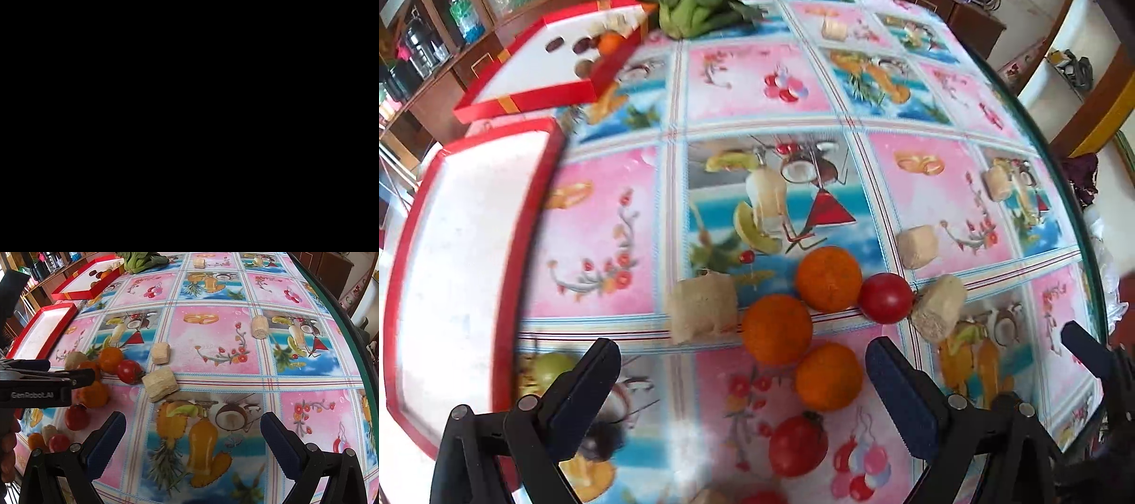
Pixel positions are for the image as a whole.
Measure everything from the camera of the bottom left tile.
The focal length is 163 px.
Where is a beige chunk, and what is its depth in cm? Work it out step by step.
Position in the image: (160, 386)
Edges: (146, 391), (175, 376)
Apparent span = sqrt((175 - 146)^2 + (391 - 376)^2) = 33 px
Physical span ≈ 3.4 cm
Distance from the camera = focal length * physical span / apparent span = 163 * 3.4 / 33 = 16.8 cm
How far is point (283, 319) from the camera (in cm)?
23.1
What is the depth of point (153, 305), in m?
0.28
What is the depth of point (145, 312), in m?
0.27
